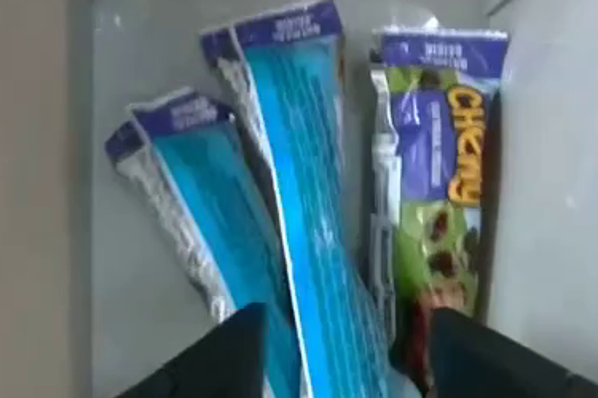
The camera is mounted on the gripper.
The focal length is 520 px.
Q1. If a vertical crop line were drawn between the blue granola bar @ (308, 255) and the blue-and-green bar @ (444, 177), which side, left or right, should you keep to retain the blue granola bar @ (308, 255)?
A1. Left

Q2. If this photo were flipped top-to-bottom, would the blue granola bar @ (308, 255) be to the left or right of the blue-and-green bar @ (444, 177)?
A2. Left

